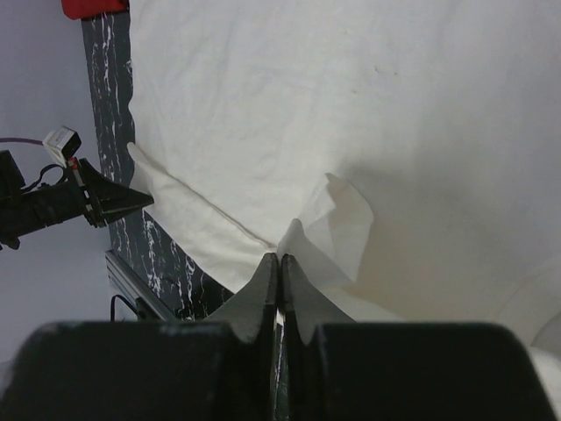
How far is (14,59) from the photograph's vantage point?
2.053ft

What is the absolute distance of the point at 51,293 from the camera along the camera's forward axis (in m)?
0.817

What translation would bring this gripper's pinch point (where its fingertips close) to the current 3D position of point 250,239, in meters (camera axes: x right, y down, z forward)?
(-0.036, 0.009, 0.234)

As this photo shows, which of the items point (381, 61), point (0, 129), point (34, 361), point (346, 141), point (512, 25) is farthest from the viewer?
point (0, 129)

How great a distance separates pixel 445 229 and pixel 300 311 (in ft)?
0.576

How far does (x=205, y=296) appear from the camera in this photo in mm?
510

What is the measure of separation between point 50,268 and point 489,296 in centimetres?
89.4

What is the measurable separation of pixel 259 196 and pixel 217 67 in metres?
0.144

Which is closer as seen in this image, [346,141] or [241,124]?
[346,141]

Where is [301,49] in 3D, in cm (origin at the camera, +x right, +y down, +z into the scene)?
(1.5, -13.4, 27.8)

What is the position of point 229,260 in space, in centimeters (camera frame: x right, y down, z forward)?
(-6.7, 5.7, 42.2)

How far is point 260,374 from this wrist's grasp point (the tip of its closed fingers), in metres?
0.095

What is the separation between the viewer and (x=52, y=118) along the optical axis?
69.2 centimetres

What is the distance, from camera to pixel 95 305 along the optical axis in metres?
0.906

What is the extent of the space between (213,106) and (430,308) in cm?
29.8

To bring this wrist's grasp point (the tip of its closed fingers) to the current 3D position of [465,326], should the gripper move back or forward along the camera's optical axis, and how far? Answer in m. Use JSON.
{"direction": "back", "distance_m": 0.115}

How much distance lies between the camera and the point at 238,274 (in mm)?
403

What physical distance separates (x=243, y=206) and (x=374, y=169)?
175mm

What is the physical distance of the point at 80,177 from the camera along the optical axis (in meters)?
0.511

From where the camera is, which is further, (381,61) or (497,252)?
(381,61)

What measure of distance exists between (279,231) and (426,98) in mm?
188

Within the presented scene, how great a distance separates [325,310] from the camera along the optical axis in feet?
0.275

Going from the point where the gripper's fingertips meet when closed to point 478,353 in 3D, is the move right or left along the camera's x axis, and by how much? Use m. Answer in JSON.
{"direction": "right", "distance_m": 0.020}

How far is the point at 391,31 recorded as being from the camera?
0.727 ft

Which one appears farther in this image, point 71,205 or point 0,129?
point 0,129

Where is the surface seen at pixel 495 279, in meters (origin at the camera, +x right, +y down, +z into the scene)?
(0.130, 0.040, 0.209)

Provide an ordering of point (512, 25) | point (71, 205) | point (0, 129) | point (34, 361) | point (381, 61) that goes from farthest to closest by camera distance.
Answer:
point (0, 129), point (71, 205), point (381, 61), point (512, 25), point (34, 361)
